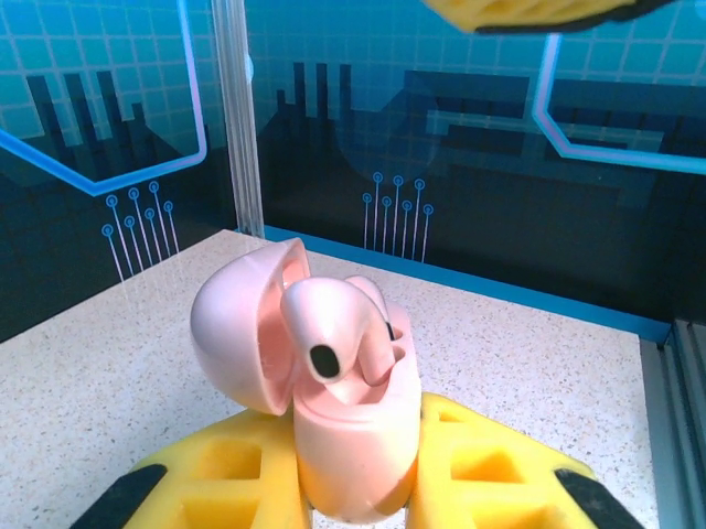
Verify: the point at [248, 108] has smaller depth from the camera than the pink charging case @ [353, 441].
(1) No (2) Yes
1
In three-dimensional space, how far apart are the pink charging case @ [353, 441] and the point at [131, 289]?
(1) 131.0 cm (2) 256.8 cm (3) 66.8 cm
3
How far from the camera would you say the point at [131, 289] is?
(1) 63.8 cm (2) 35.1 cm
1
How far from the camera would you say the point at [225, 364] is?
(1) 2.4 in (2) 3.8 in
1
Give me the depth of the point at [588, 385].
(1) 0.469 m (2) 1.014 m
1
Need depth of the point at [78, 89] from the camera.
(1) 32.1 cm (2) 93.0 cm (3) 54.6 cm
3
